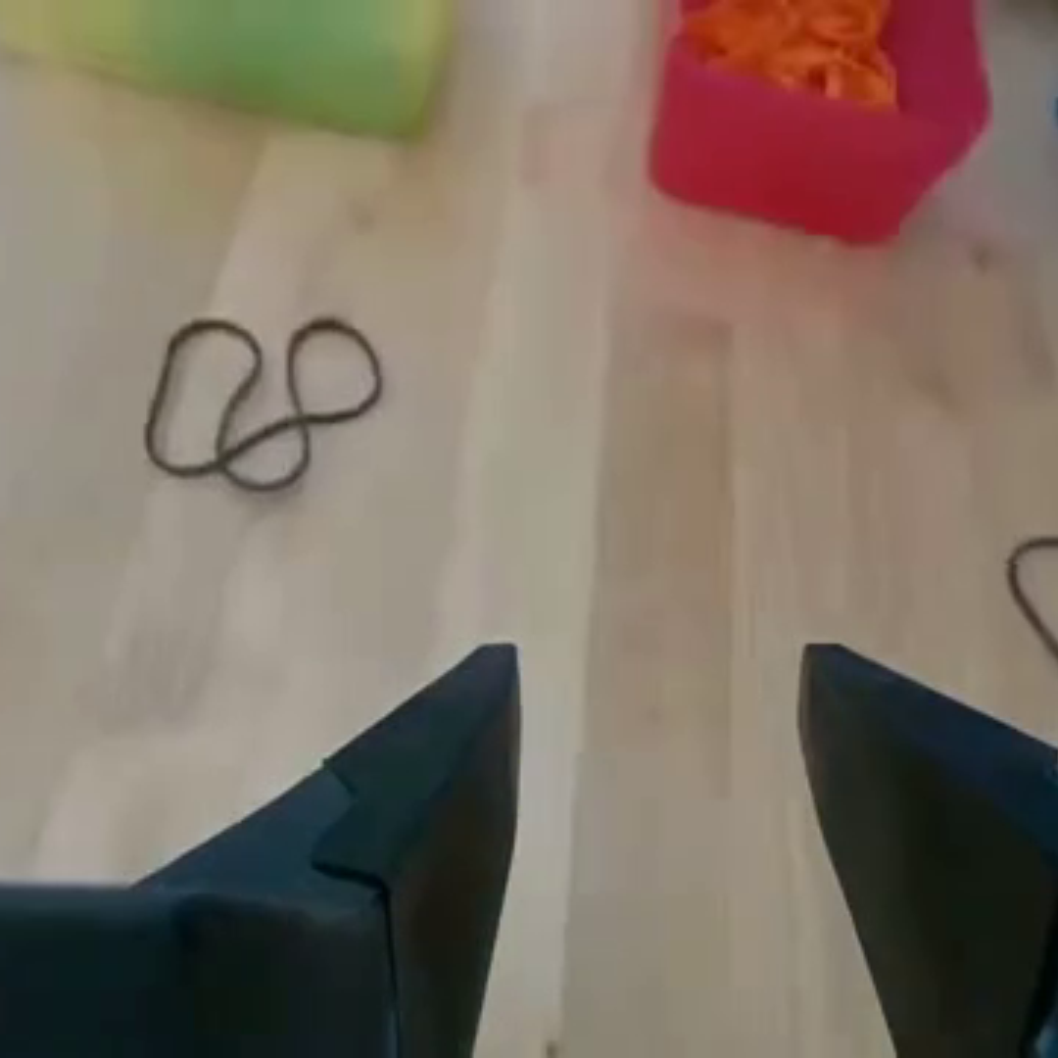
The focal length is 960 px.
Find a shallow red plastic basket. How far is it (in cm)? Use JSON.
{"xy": [815, 163], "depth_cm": 36.9}
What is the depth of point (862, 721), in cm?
9.0
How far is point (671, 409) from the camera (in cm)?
34.7
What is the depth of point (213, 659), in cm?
27.5
